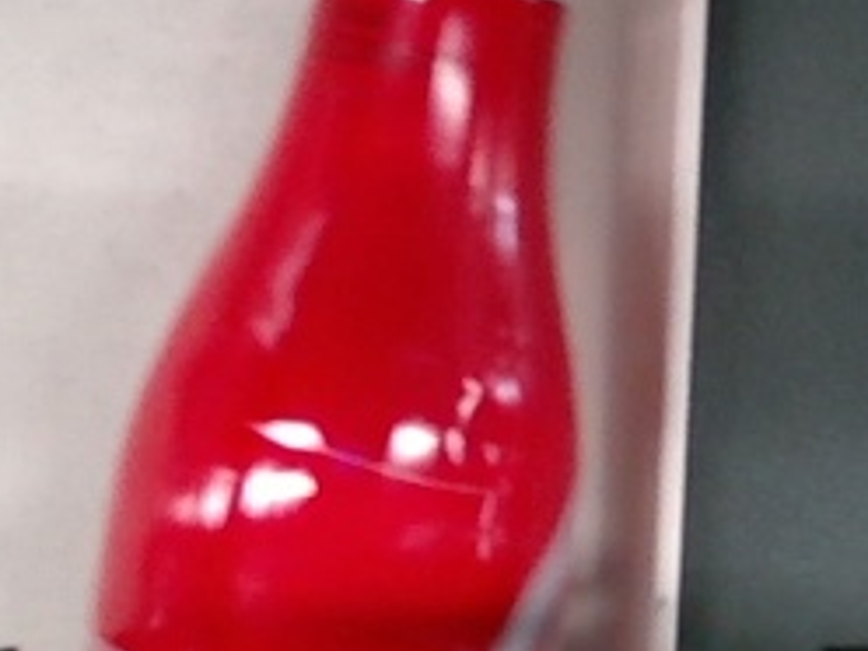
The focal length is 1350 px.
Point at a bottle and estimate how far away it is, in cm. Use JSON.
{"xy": [341, 509], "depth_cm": 14.3}
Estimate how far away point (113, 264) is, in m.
0.18
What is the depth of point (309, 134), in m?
0.15
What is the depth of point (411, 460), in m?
0.15
